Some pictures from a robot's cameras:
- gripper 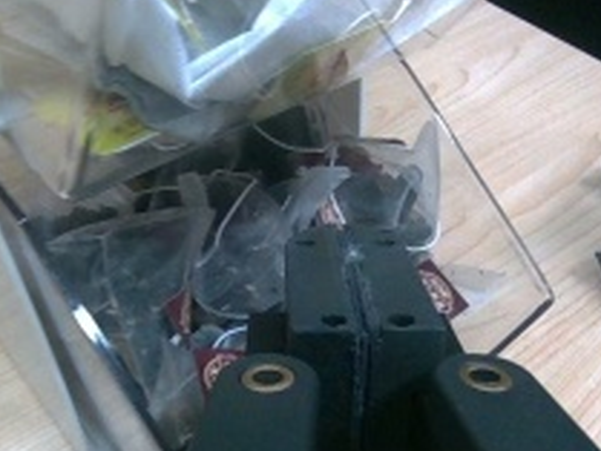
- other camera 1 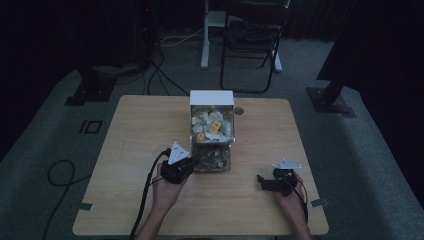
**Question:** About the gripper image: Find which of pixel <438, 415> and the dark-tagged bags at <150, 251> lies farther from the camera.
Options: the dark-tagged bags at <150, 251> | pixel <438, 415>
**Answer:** the dark-tagged bags at <150, 251>

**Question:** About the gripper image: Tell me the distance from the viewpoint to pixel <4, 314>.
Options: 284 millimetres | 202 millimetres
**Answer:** 202 millimetres

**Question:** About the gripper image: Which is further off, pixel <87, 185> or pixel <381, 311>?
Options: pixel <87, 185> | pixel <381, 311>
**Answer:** pixel <87, 185>

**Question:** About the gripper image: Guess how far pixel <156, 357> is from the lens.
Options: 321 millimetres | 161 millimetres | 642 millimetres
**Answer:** 161 millimetres

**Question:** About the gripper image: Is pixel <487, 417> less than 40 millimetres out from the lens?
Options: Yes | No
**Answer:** No

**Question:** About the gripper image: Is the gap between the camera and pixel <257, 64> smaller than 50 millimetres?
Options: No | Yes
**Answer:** No

